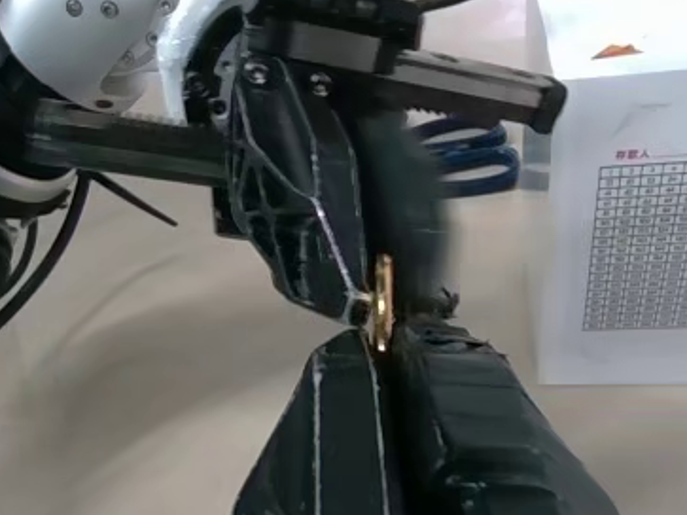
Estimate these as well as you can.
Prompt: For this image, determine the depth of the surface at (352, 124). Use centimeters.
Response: Looks like 15.7 cm.

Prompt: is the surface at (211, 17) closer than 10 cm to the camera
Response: no

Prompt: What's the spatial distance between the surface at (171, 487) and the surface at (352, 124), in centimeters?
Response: About 20.8 cm apart.

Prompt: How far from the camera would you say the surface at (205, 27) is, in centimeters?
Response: Its depth is about 17.9 cm.

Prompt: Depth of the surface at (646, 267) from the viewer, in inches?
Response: 11.0 in, roughly.

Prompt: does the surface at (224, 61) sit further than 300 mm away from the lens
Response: no

